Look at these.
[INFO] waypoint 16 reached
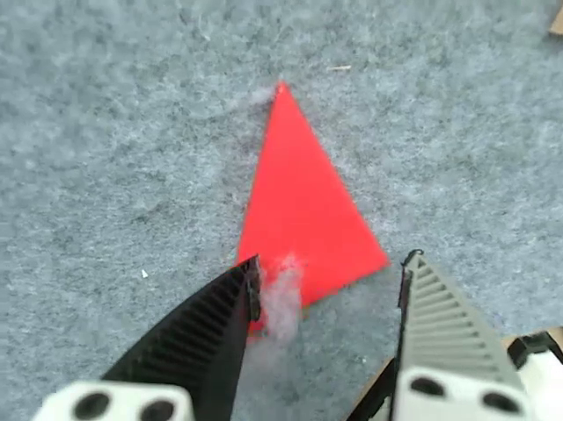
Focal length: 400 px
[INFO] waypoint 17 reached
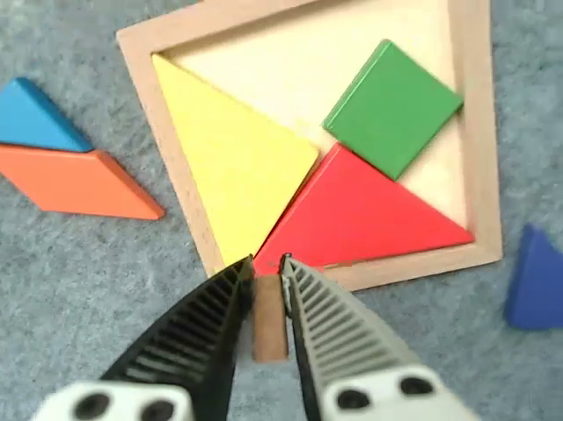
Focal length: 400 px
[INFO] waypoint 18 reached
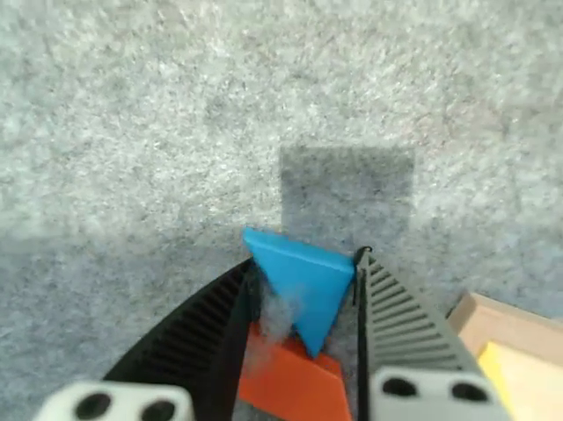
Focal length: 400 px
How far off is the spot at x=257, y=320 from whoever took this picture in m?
0.120m

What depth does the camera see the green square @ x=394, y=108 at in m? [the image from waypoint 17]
0.139m

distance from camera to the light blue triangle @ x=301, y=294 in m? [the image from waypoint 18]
0.116m

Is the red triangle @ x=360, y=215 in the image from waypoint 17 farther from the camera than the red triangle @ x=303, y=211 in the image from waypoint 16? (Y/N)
Y

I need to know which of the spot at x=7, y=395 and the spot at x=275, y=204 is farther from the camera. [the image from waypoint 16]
The spot at x=7, y=395

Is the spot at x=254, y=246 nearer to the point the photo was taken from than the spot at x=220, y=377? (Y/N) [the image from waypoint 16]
N

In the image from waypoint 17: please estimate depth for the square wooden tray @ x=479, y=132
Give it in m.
0.142m

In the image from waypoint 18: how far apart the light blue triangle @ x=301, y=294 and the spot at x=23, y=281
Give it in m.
0.085m

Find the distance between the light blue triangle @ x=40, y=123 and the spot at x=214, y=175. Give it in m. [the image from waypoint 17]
0.067m

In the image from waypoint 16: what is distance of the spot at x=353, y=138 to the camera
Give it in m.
0.117m

